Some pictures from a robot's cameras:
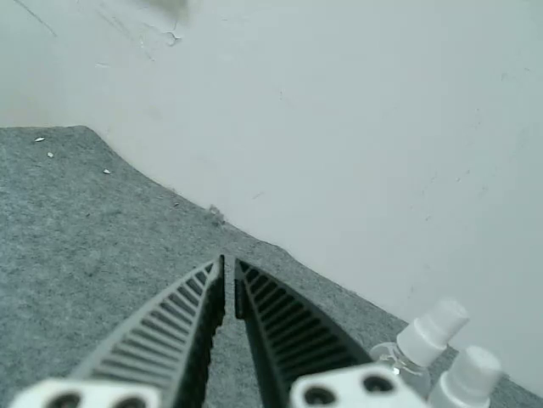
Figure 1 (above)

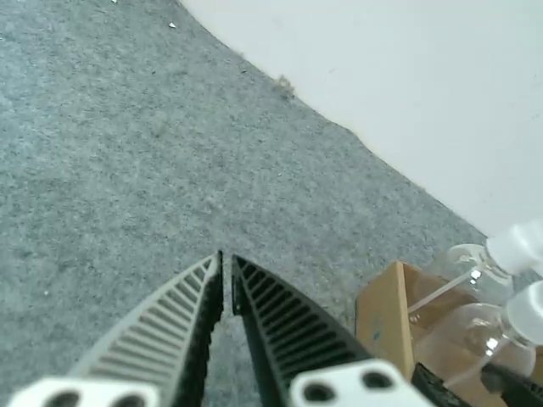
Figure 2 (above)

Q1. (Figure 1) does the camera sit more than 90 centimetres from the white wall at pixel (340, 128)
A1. No.

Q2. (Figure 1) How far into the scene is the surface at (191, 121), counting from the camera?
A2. Around 49.6 centimetres.

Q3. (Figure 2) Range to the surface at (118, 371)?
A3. Estimated at 8.3 centimetres.

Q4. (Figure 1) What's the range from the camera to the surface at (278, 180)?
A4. 48.7 centimetres, roughly.

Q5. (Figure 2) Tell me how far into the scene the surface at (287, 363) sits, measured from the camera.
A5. About 8.6 centimetres from the camera.

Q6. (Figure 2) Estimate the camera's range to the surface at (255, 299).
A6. About 10.8 centimetres from the camera.

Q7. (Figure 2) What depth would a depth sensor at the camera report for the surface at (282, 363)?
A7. The surface at (282, 363) sits about 8.6 centimetres away.

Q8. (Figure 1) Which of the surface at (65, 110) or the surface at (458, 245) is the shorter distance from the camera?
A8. Pretty sure it's the surface at (458, 245).

